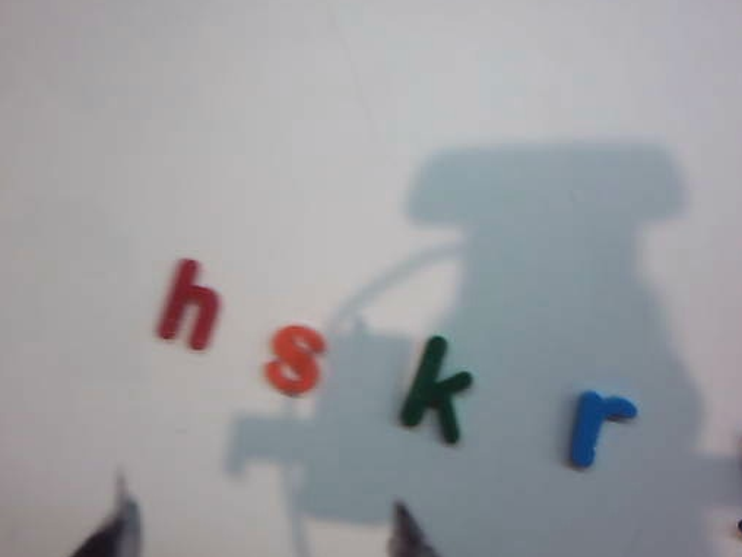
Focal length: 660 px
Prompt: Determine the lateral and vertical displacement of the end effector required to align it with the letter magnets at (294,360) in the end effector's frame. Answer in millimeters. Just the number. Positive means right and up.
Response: [-4, -76]

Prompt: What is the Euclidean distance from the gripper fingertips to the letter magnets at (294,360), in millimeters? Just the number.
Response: 145

